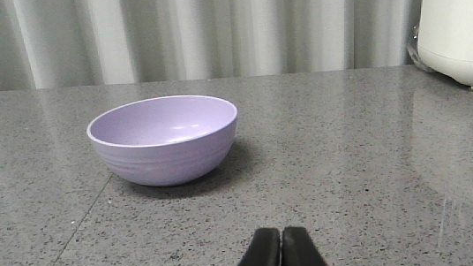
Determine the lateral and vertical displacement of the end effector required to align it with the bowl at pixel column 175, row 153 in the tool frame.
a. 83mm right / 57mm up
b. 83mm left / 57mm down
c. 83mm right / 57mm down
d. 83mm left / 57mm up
b
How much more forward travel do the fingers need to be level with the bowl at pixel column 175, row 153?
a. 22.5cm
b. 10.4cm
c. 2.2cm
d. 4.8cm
a
